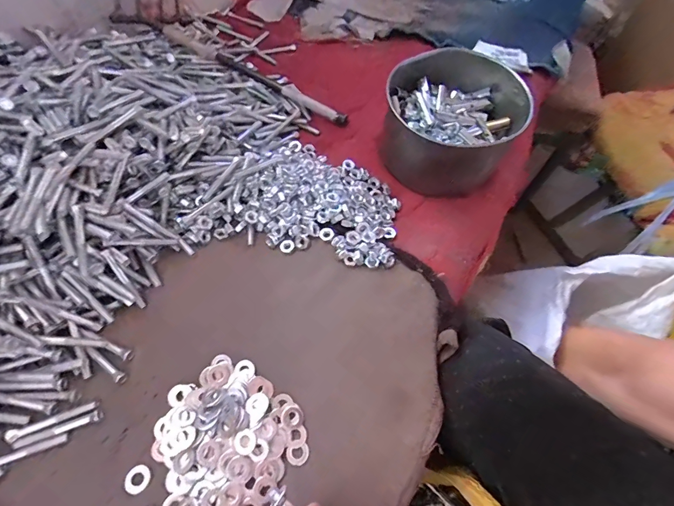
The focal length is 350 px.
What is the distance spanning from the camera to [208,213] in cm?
34.5

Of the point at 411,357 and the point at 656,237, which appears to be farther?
the point at 656,237

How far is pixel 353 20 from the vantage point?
1.818 feet

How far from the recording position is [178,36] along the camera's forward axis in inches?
18.06

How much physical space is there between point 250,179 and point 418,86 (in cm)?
20.9

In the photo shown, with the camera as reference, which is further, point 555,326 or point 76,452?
point 555,326

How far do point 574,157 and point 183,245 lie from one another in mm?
842

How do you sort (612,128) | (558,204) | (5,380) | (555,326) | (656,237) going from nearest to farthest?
(5,380)
(555,326)
(656,237)
(612,128)
(558,204)

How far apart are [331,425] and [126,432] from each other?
152 mm

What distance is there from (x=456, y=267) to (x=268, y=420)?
21.7 cm

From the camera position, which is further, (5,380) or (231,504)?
(5,380)

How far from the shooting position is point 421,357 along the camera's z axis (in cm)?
28.5

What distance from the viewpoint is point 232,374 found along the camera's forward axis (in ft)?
0.94

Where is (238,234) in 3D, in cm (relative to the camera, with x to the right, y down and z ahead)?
(-9.7, -1.8, 35.0)

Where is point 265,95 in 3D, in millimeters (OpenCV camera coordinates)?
(-88, -192, 433)

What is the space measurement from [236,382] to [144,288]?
0.12 meters

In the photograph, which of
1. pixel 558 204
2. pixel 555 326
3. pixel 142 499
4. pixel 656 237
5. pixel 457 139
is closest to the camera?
pixel 142 499

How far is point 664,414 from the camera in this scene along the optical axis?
0.941 ft

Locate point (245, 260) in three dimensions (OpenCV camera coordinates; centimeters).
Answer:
(-8.8, 0.7, 33.9)

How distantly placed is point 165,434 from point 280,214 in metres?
0.20

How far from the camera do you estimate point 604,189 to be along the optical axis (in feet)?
2.93

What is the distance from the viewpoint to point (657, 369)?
0.29 m

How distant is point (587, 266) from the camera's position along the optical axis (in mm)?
433
